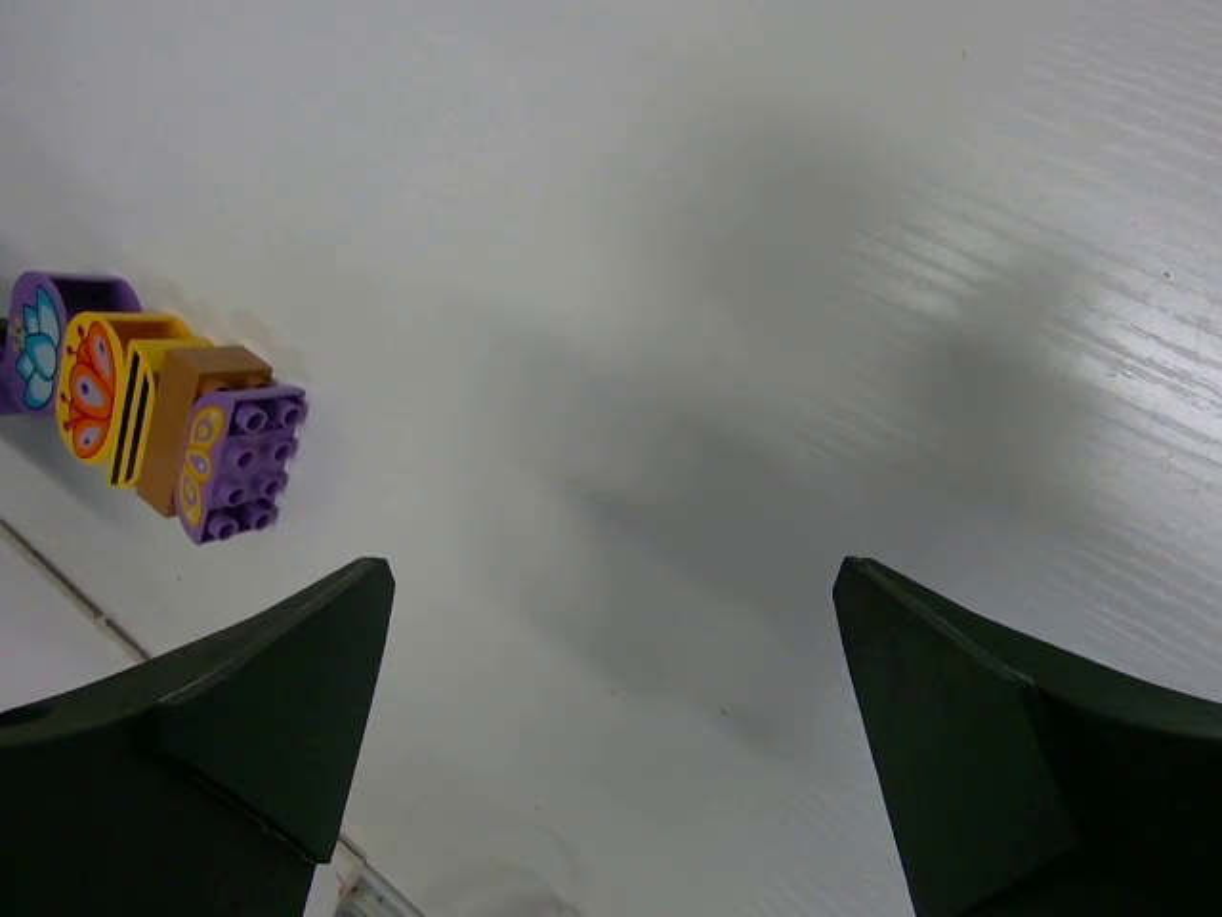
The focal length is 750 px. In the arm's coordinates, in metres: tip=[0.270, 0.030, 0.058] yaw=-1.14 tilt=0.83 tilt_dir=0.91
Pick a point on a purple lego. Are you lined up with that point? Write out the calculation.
Purple lego: pixel (239, 444)
Going straight down, the gripper lands at: (723, 513)
Offset right in the image ≈ -0.171 m
Offset up in the image ≈ 0.014 m
Image right, in the arm's axes = (cos(yaw), sin(yaw)) = (cos(-1.14), sin(-1.14)) = (0.418, -0.909)
Image up, in the arm's axes = (-sin(yaw), cos(yaw)) = (0.909, 0.418)
Move = offset right × image right + offset up × image up = -0.171 × (0.418, -0.909) + 0.014 × (0.909, 0.418) = (-0.059, 0.161) m
Goal = tip + move = (0.270, 0.030) + (-0.059, 0.161) = (0.211, 0.191) m
Distance to move = √((-0.059)² + 0.161²) = 0.171 m
Lined up (within 0.02 m)? 0.171 ≥ 0.02, so no
